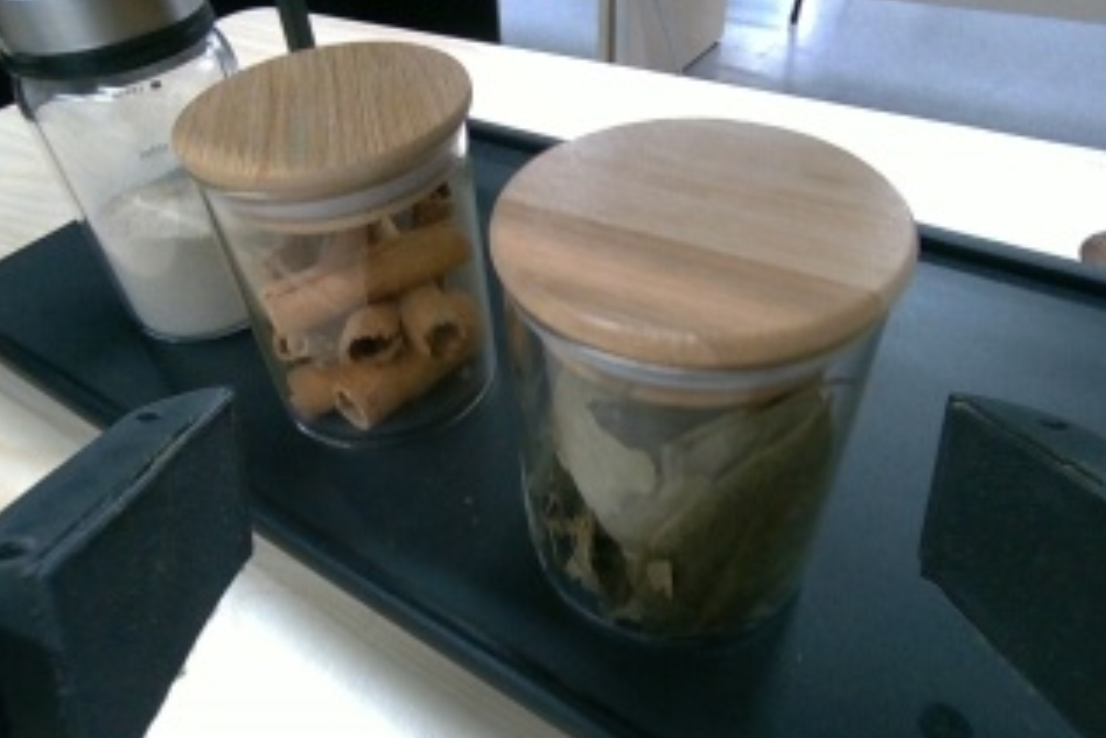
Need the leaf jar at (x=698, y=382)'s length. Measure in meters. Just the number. 0.102
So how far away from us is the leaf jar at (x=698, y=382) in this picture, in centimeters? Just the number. 10.7
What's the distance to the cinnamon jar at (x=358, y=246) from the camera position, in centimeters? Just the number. 16.1
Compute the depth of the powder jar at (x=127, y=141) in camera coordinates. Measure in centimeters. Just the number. 19.1
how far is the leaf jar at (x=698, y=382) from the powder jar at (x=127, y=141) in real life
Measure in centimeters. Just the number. 16.0
